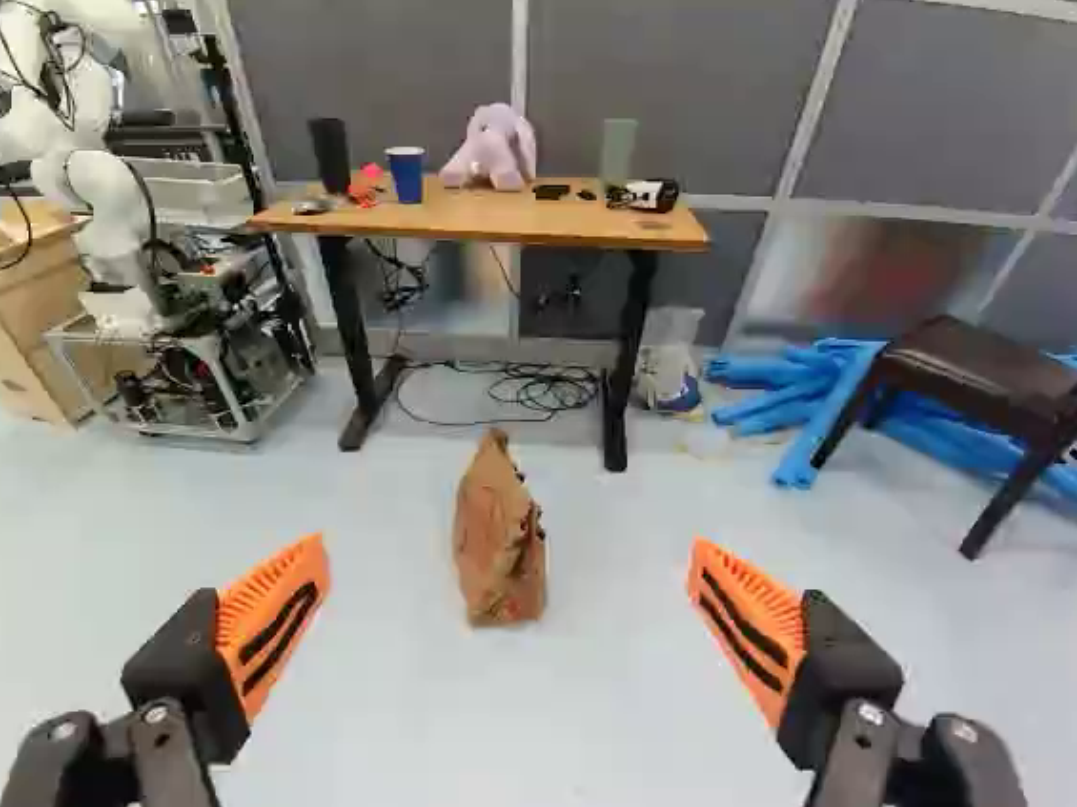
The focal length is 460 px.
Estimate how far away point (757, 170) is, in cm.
142.3
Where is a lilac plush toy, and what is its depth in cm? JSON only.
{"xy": [490, 151], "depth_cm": 127.4}
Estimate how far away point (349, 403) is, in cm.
173.3
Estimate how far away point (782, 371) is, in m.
1.681
